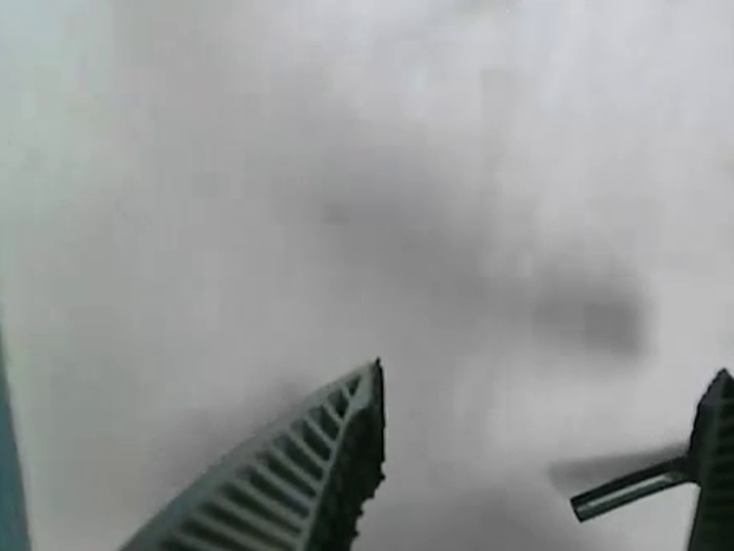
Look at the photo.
Q: I'm trying to tell which is farther from the camera, the point at x=626, y=53 or the point at x=243, y=18.
A: the point at x=243, y=18
Q: I'm trying to tell which is farther from the camera, the point at x=325, y=476 or the point at x=166, y=110.
A: the point at x=166, y=110
Q: From the point at x=166, y=110, how far is the point at x=305, y=79? In centimeters, please.
A: 3.2 centimeters
Q: Estimate how far from the lens the point at x=374, y=40 is. In centimeters, please.
A: 14.5 centimeters
Q: depth from camera for the point at x=510, y=499
In centimeters, please.
A: 14.6 centimeters
Q: How far away from the viewer does the point at x=305, y=79 sit? In centimeters, please.
A: 15.0 centimeters
Q: How far is the point at x=243, y=18 to the point at x=510, y=499? In centimeters, please.
A: 11.1 centimeters
